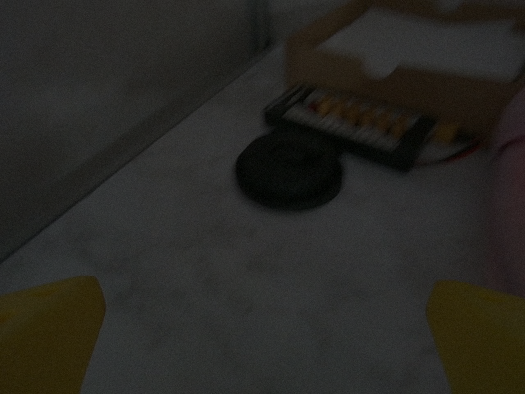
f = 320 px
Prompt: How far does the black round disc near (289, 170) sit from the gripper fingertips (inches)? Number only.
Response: 6.4

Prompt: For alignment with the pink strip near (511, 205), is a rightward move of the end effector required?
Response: yes

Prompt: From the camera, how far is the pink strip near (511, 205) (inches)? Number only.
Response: 7.2

